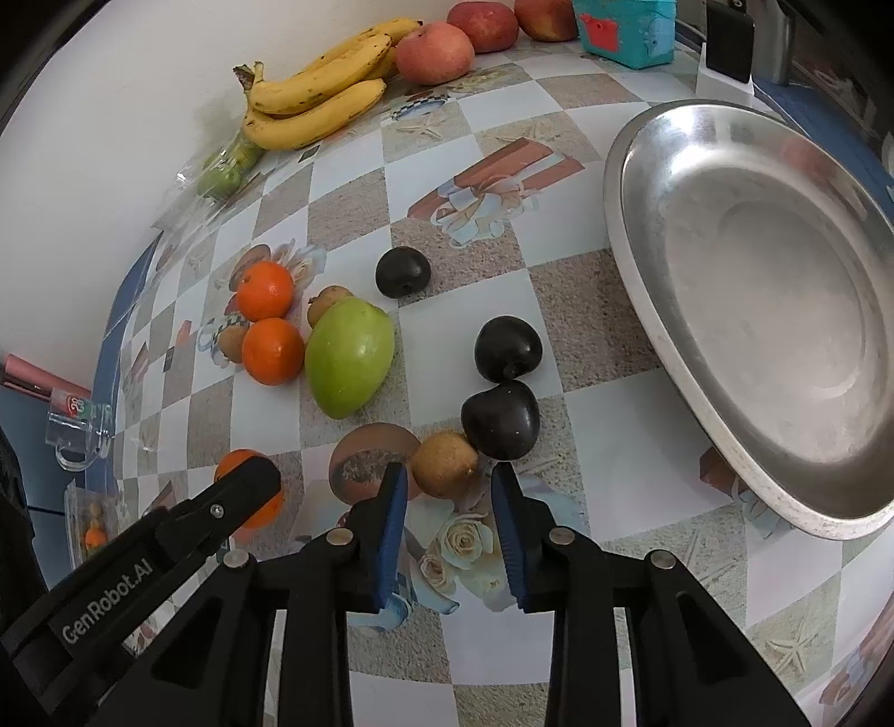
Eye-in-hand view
Prompt: Is the x-value of the dark plum larger than that of the green mango in the image?
A) yes
B) no
Response: A) yes

Prompt: Does a leftward nudge carry the large metal tray at <621, 235> toward the centre or away from the centre of the image?
A) away from the centre
B) toward the centre
Response: B) toward the centre

Prompt: With the camera looking straight north, which compass direction, east or west, leads from the green mango toward the dark plum?
A) west
B) east
Response: B) east

Prompt: If the camera panned left, would the large metal tray at <621, 235>'s distance from the centre of the view grow?
A) yes
B) no
Response: A) yes

